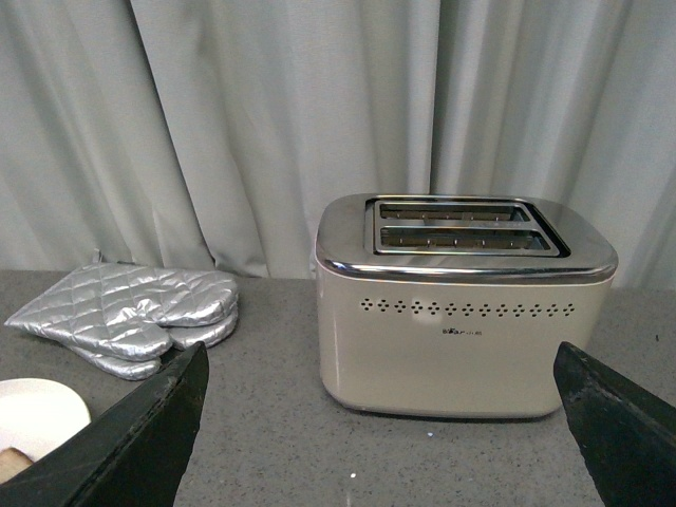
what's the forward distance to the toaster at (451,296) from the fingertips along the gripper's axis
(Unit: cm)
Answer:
19.0 cm.
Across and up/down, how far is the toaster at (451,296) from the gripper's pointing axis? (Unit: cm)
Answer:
Right 7.8 cm; down 11.7 cm.
